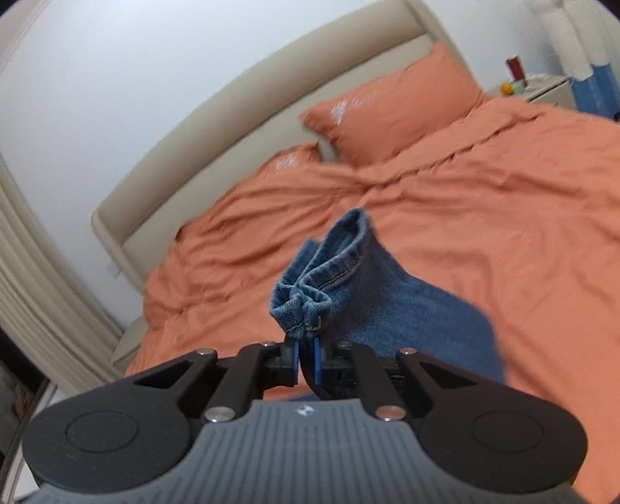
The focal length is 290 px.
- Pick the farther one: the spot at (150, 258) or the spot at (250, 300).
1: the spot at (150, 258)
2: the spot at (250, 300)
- 1: the spot at (150, 258)
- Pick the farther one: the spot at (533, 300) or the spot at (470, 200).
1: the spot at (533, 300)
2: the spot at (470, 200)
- 2: the spot at (470, 200)
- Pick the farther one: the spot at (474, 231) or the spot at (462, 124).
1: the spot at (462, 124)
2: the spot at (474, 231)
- 1: the spot at (462, 124)
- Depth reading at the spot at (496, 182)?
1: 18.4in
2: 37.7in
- 1: 18.4in
